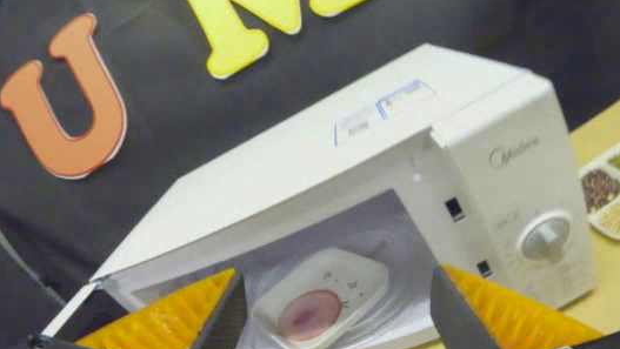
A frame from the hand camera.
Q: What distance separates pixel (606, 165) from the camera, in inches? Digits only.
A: 15.6
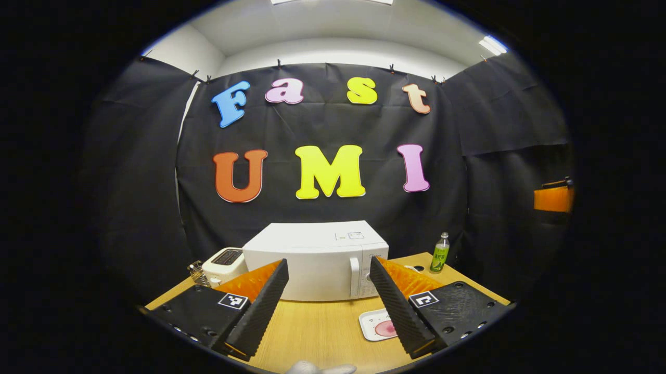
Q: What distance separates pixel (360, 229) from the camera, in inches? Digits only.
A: 22.0
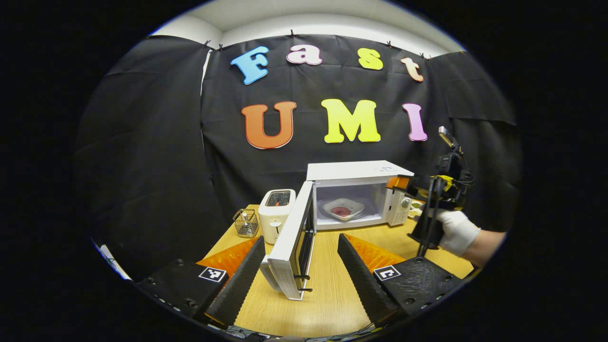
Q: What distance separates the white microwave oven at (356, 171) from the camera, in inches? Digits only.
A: 22.2
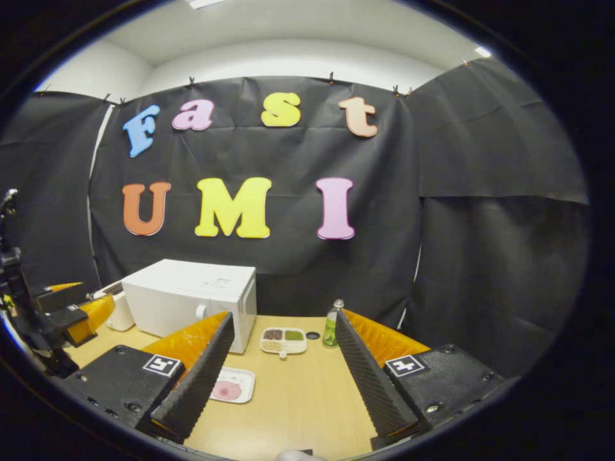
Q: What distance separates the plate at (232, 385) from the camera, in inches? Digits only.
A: 14.5
